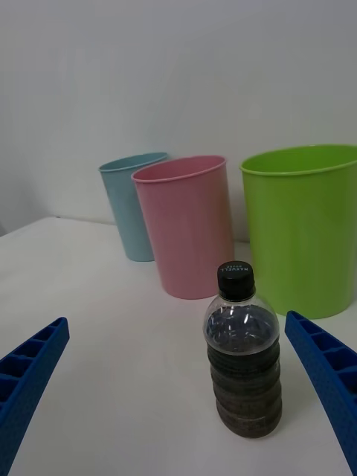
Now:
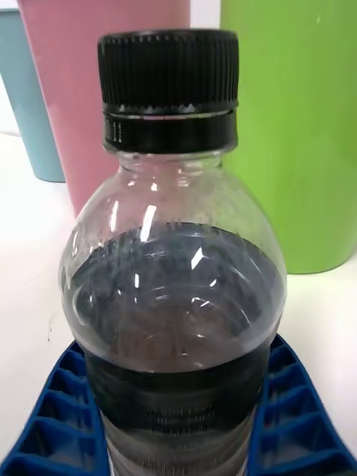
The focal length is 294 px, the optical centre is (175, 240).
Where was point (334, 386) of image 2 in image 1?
hidden
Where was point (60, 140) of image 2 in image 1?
[156, 244]
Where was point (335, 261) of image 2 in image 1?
[337, 309]
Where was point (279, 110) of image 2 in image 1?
[281, 231]
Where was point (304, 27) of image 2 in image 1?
[285, 197]
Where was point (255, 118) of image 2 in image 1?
[269, 234]
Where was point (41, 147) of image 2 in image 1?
[133, 239]
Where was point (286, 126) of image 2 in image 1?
[286, 238]
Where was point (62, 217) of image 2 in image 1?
[154, 288]
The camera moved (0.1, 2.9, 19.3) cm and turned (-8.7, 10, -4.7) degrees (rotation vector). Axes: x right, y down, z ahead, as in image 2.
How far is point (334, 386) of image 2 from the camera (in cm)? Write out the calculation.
Match in image 1: hidden, so can't triangulate
Depth by eye ≈ 18.5 cm
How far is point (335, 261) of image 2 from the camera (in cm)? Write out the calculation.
Match in image 1: (337, 309)
Lens distortion: small
With the camera's turn undone = (337, 309) rotated by (8.7, -10, 4.7) degrees = (269, 270)
Disparity in x = 269 - 335 = -66 px
Pixels from centre = 269 - 175 = 94 px
Depth = (focal length × move right - pixels from centre × move ahead) / disparity = (294 × 0.1 - 94 × 19.3) / (-66) = (29.4 - 1814.2) / (-66) = -1784.8 / (-66) = 27.0 cm
